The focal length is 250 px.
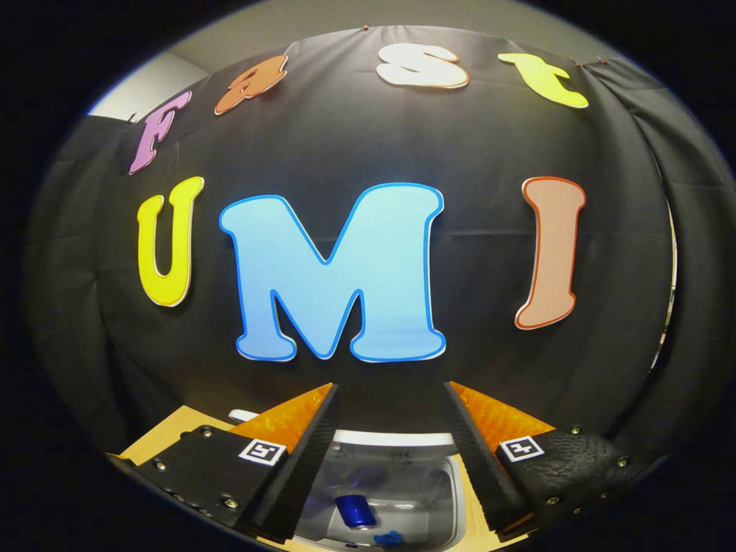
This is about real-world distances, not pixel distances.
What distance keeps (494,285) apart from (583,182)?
1.011 feet

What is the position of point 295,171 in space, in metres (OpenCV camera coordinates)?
(-0.118, -0.189, 0.348)

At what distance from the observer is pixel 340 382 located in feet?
1.267

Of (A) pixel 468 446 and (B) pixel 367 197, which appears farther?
(B) pixel 367 197

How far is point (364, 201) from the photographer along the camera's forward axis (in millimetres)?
334

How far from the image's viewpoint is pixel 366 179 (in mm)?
337

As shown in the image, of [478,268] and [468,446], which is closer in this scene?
[468,446]

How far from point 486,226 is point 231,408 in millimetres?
706

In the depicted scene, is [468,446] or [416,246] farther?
[416,246]

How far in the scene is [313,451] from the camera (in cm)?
8.1

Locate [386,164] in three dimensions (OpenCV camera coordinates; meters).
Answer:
(0.025, -0.190, 0.333)

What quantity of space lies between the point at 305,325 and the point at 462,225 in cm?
28.8

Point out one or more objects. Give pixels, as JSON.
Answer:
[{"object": "blue pop can", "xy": [354, 509]}]

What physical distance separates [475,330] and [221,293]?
17.32 inches

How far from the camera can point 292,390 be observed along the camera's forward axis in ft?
1.328

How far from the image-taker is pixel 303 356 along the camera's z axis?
1.242 ft

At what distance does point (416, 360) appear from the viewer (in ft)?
1.207

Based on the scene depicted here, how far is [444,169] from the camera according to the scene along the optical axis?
325mm
